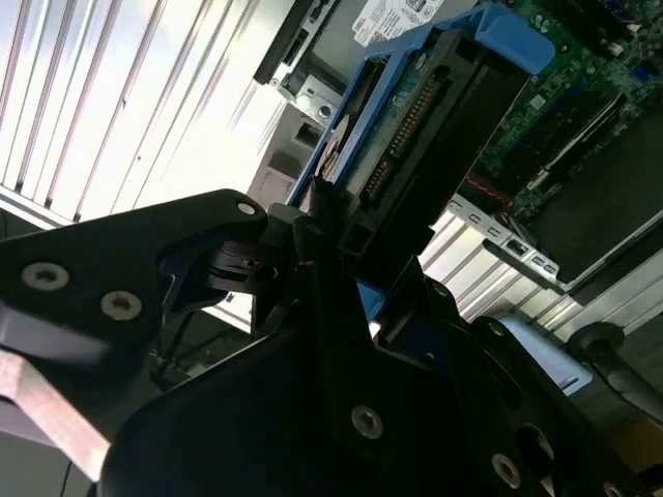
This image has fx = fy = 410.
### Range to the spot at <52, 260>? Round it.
approximately 0.07 metres

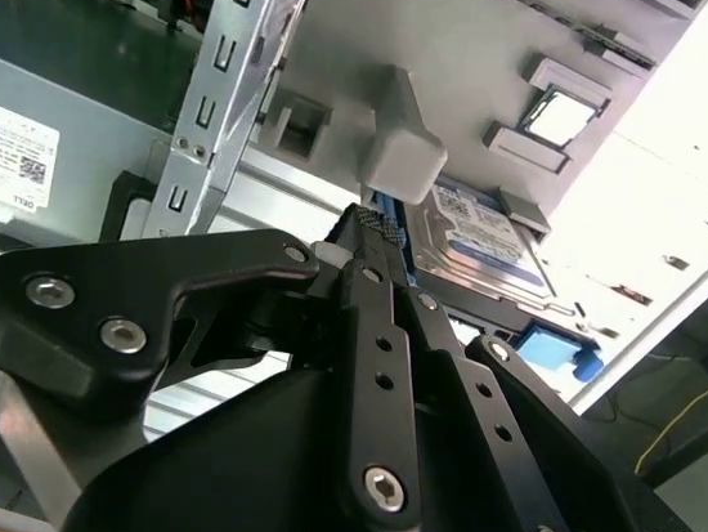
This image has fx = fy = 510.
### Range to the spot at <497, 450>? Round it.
approximately 0.08 metres

